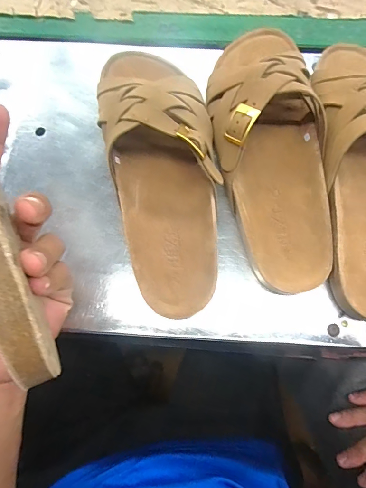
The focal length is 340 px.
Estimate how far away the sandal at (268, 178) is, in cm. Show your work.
Opposite edges: (249, 31), (303, 291)
Actual size ≈ 23.4 cm
Apparent size = √((303 - 249)² + (291 - 31)²) = 266 px
Depth = focal length × actual size / apparent size = 340 × 23.4 / 266 = 29.9 cm
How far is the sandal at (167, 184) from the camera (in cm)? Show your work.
Opposite edges: (132, 50), (193, 315)
Actual size ≈ 23.7 cm
Apparent size = √((193 - 132)² + (315 - 50)²) = 272 px
Depth = focal length × actual size / apparent size = 340 × 23.7 / 272 = 29.6 cm
